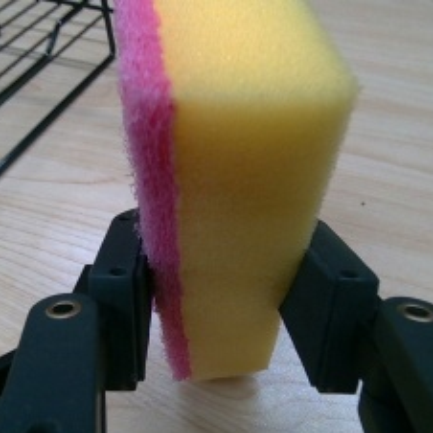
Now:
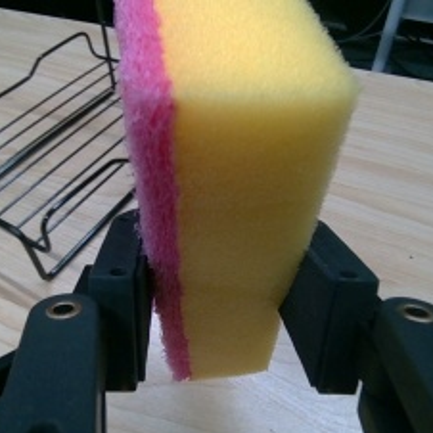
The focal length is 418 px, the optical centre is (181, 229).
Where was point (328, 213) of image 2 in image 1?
hidden
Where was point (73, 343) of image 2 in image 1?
on the gripper
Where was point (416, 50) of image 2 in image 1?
out of view
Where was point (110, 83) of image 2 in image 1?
out of view
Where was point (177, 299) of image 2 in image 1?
on the gripper
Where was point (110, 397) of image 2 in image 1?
out of view
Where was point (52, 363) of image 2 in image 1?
on the gripper
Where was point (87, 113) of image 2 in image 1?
out of view
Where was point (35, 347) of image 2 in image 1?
on the gripper
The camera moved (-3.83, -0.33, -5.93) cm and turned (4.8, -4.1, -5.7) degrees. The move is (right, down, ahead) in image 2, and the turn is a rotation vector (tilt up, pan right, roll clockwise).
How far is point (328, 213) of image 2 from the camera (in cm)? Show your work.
In image 1: hidden, so can't triangulate
Depth by eye ≈ 27.3 cm
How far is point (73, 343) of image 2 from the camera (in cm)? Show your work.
In image 1: it moves with the camera, so can't triangulate
Depth by eye ≈ 6.2 cm
